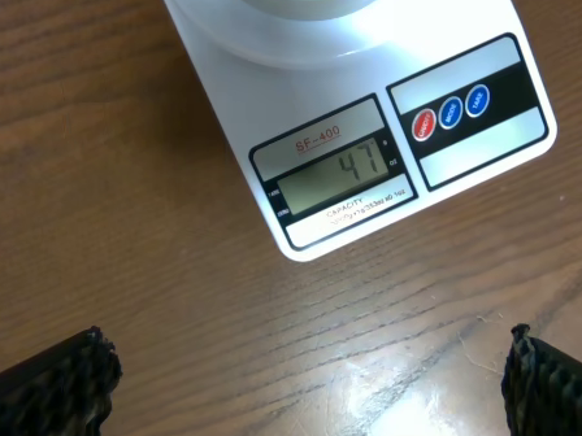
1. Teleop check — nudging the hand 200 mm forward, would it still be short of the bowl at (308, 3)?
nope
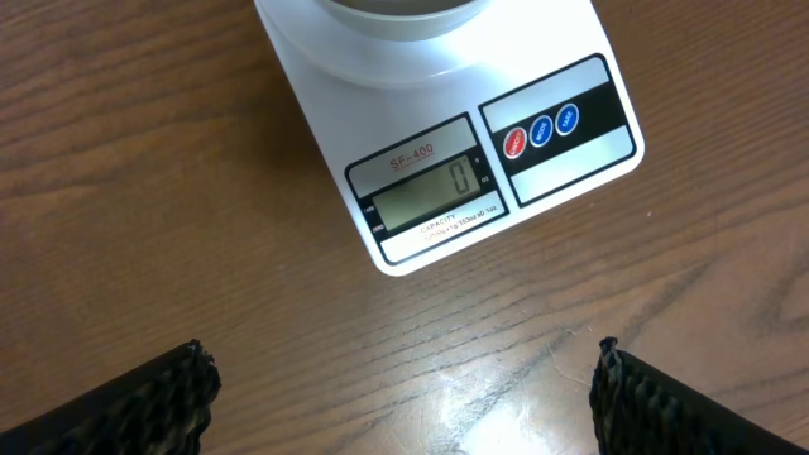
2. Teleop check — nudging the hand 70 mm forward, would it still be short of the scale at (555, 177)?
yep
